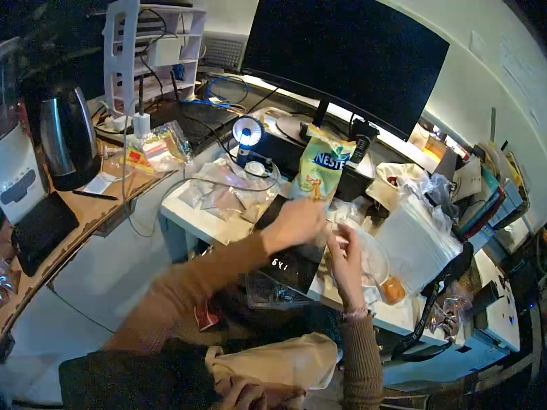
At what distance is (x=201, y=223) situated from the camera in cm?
43.8

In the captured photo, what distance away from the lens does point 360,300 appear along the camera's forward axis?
279mm

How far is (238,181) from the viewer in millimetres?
525

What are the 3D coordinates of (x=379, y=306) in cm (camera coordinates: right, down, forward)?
(24.9, 23.2, 39.8)

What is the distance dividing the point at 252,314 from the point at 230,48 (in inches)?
45.59

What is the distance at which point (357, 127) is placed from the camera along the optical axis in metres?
0.528

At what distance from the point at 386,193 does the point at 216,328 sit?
2.798ft

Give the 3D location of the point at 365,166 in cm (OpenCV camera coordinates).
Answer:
(28.2, -11.7, 59.0)

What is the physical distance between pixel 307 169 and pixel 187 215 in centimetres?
31.0

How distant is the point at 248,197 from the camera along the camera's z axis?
506 mm

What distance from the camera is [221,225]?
0.456 m

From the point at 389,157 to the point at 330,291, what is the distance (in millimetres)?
633

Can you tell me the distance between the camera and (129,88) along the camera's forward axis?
43.2cm

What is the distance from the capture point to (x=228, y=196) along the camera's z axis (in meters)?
0.485

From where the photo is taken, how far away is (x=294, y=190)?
1.770 feet

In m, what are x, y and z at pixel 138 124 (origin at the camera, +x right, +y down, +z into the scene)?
(-0.337, -0.207, 0.420)
